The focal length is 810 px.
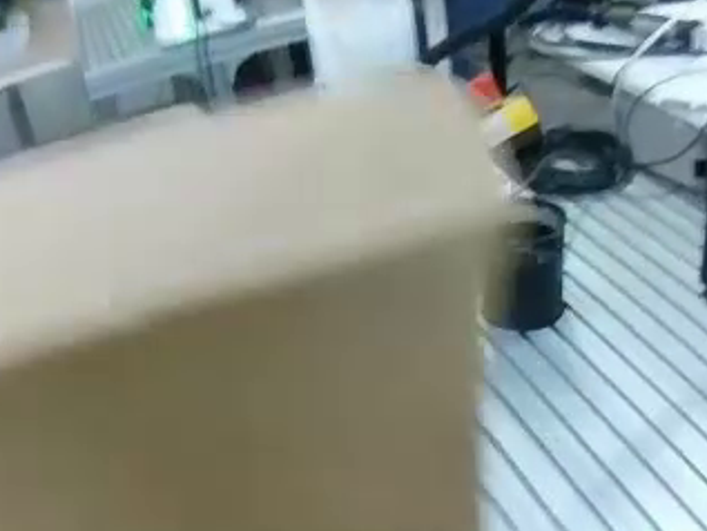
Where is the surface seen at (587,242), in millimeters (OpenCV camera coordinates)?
(252, -28, 848)

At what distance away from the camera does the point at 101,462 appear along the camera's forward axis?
0.120 m

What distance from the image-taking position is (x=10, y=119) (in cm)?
207.3

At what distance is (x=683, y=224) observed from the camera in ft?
2.813

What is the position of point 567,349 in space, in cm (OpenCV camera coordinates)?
(19.1, 7.3, 70.3)

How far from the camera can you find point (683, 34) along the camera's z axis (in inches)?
40.38

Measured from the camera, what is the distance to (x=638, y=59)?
3.346ft

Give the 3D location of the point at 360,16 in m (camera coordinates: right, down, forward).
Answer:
(0.006, -0.246, 0.773)

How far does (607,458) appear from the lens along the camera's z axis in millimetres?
585

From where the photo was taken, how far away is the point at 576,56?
107.2 cm

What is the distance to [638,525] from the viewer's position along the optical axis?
526 mm

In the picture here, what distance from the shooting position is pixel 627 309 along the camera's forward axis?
2.434 feet
